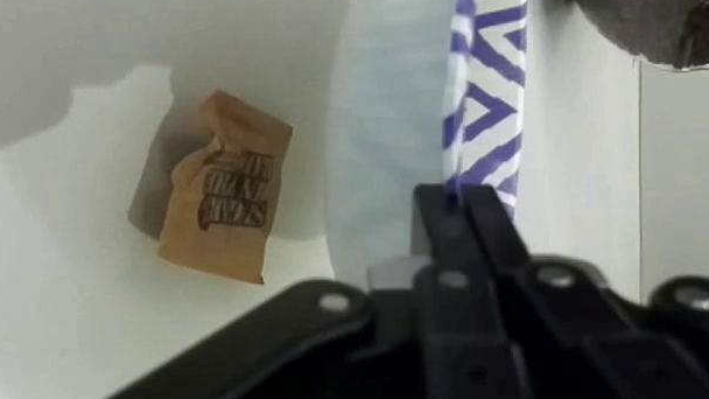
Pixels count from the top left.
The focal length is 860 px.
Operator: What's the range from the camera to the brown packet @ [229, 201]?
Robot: 22.6cm
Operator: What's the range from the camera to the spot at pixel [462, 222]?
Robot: 14.9cm
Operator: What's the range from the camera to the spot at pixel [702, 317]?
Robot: 12.0cm
